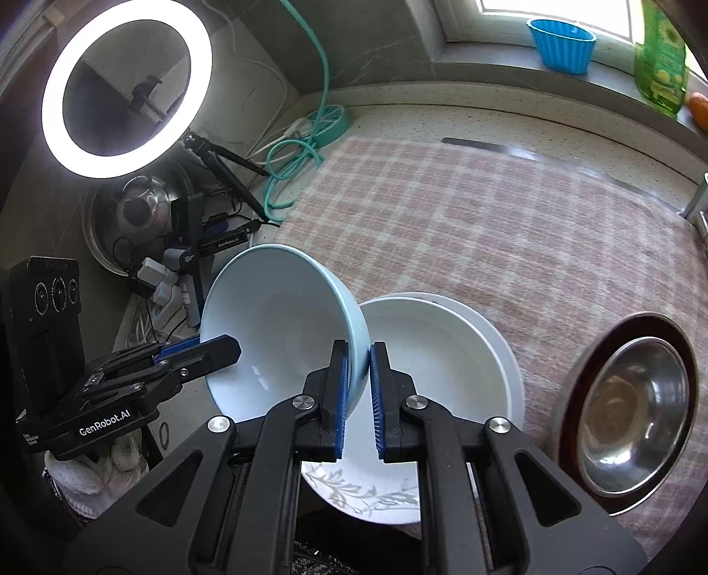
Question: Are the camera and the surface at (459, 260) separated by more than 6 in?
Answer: yep

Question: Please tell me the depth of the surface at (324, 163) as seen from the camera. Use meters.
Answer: Looking through the camera, the surface at (324, 163) is about 0.393 m away.

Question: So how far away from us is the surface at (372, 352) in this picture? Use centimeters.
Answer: The depth of the surface at (372, 352) is 11.3 cm.

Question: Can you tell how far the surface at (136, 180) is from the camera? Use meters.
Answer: The surface at (136, 180) has a depth from the camera of 0.485 m.

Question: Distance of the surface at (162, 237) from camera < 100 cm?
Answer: yep

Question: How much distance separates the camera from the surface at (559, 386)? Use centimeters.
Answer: Measured from the camera, the surface at (559, 386) is 17.0 cm away.

